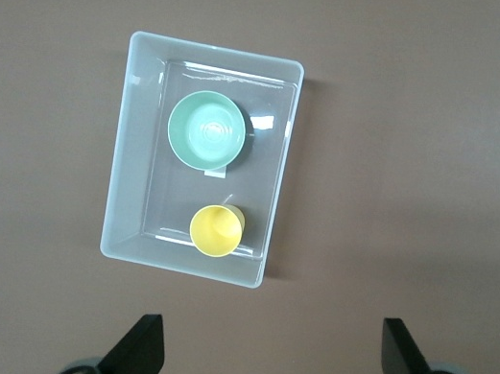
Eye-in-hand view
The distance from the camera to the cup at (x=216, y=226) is 57 cm.
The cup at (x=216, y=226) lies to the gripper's left.
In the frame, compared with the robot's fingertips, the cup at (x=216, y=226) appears higher.
